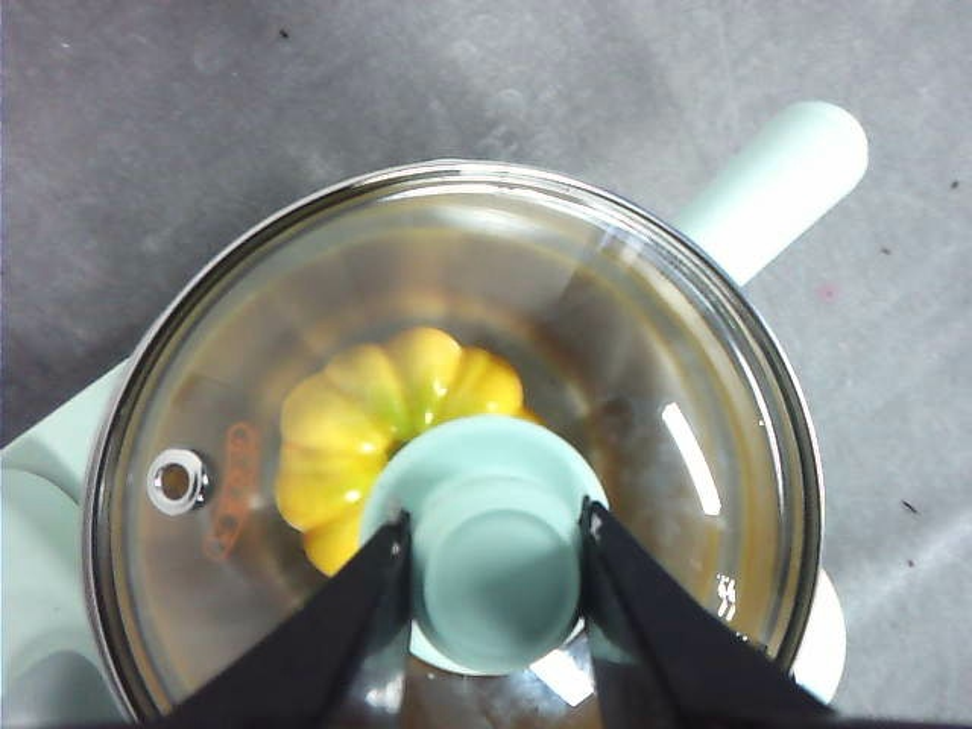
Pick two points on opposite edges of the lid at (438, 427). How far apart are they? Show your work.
True size: about 15.5 cm
Opposite edges: (97, 456), (800, 397)
Size in the image = sqrt((800 - 97)^2 + (456 - 397)^2) = 705 px
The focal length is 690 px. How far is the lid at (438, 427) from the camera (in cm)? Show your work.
Depth = focal length * true size / size in the image = 690 * 15.5 / 705 = 15.2 cm
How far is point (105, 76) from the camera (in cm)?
28.2
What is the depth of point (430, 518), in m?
0.102
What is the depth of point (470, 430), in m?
0.112
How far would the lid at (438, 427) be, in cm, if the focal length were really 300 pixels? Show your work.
Depth = focal length * true size / size in the image = 300 * 15.5 / 705 = 6.6 cm
